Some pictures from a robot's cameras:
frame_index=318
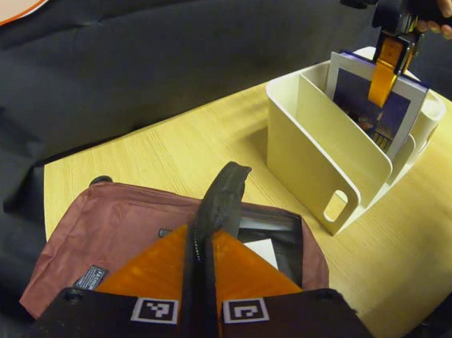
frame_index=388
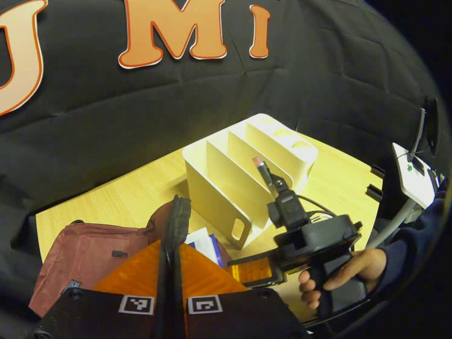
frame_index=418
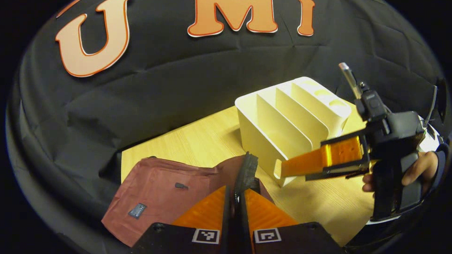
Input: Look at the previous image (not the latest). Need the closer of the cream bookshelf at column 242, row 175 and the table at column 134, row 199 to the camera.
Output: It looks like the cream bookshelf is nearer.
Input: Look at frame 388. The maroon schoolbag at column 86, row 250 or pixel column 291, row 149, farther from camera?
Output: Pixel column 291, row 149, it's more distant.
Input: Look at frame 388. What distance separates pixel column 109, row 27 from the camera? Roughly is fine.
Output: Depth: 10 in.
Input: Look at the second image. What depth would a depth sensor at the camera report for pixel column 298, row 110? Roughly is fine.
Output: Roughly 51 in from the viewpoint.
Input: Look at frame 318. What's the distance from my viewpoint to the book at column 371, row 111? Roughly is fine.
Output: About 14 in from the camera.
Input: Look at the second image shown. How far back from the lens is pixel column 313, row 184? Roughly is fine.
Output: About 24 in.
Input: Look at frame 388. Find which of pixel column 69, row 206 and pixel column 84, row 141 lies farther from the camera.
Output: Farther: pixel column 69, row 206
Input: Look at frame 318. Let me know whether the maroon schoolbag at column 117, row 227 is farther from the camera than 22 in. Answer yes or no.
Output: no
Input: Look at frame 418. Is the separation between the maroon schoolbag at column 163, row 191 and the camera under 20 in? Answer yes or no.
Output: yes
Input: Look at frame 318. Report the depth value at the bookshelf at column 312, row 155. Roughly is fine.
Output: Looks like 14 in.
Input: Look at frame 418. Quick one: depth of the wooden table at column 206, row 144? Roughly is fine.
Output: That's 22 in.
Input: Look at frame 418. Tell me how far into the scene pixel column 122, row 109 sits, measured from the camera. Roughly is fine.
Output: 17 in or so.
